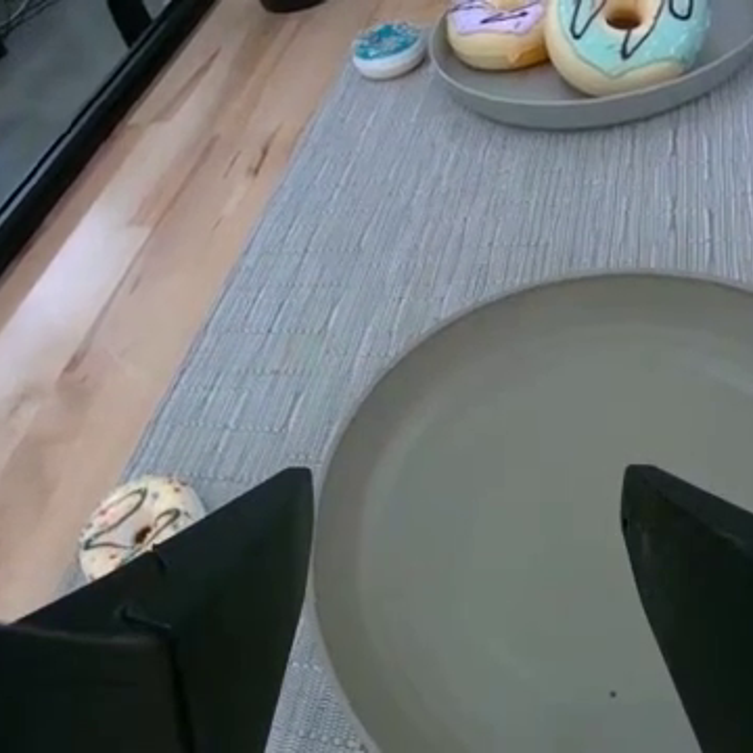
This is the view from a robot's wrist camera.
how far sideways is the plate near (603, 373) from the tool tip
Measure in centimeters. right: 6.3
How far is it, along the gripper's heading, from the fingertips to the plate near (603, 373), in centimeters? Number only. 15.0
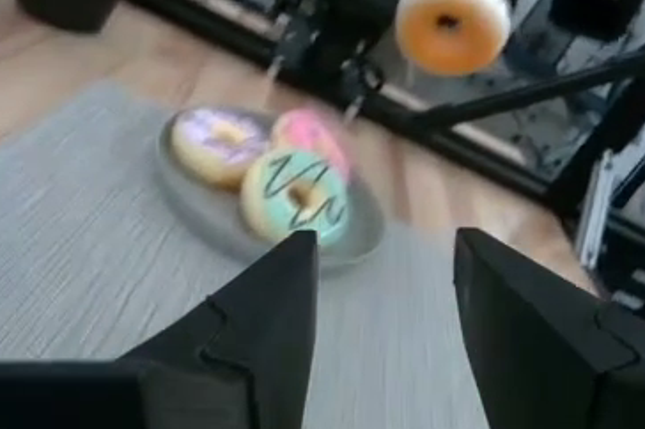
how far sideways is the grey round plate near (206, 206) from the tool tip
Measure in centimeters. left: 10.5
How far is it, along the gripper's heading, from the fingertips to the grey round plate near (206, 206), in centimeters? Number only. 27.3
